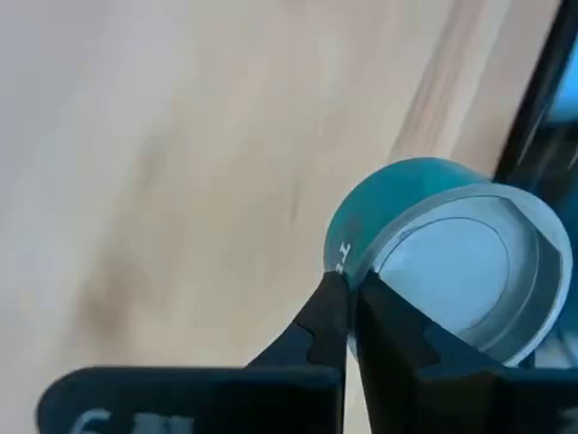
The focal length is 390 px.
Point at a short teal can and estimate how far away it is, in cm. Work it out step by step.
Pixel: (459, 239)
Edges: (348, 195), (564, 301)
Apparent size = sqrt((564 - 348)**2 + (301 - 195)**2) = 241 px
Real size ~ 7.8 cm
Distance = focal length * real size / apparent size = 390 * 7.8 / 241 = 12.6 cm
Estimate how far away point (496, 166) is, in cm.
30.5
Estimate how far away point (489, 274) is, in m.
0.129
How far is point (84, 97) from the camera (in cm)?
20.1
